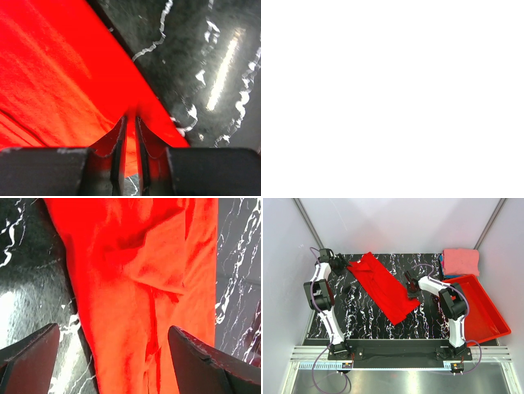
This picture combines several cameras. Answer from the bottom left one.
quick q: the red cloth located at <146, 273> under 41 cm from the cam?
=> yes
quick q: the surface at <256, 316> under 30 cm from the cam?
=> no
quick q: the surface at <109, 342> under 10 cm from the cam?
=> no
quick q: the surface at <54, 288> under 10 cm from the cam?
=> no
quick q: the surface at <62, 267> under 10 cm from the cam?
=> no
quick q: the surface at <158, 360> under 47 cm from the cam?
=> yes
